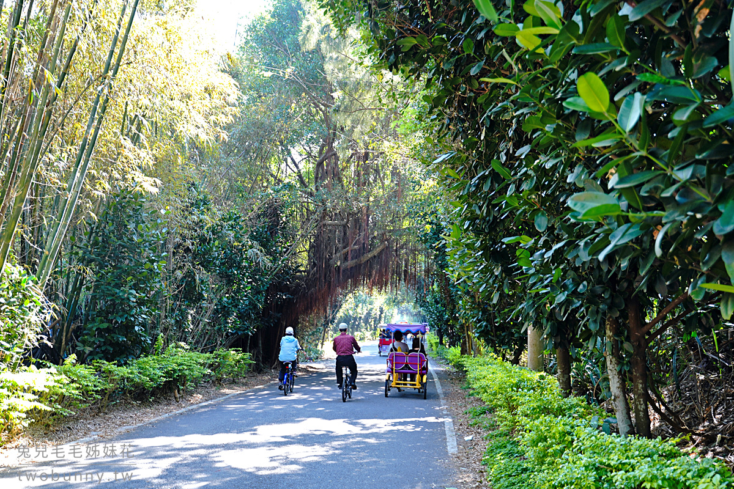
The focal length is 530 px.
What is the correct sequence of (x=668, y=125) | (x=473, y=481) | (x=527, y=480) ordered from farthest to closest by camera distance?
(x=473, y=481)
(x=527, y=480)
(x=668, y=125)

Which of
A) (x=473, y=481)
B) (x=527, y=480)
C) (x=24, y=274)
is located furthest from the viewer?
(x=24, y=274)

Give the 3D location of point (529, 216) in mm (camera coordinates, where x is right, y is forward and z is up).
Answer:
(1158, 3791, 199)

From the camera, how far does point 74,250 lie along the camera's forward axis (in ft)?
29.7

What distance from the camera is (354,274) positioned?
19.1 meters

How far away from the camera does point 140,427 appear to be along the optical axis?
7.66 metres

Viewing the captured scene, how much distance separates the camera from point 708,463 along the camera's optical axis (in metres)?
2.68

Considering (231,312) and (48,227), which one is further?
(231,312)

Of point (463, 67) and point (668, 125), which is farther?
point (463, 67)

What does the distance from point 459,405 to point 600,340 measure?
7504mm

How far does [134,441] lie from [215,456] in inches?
54.2

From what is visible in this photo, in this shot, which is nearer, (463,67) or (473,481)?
(463,67)

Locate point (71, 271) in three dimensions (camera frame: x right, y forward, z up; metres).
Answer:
(-4.89, 8.79, -0.45)

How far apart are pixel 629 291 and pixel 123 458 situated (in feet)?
17.5

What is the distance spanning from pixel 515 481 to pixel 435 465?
1624 mm

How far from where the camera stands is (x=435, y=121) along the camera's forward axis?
6086mm

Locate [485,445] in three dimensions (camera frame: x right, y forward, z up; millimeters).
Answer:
(1533, 6883, -2610)

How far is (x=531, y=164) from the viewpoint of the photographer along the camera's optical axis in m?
3.32

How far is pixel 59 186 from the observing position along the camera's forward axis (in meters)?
7.45

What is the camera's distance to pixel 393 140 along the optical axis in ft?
50.2

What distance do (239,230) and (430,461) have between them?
1019 centimetres

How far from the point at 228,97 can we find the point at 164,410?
608cm

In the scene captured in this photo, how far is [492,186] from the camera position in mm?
4223
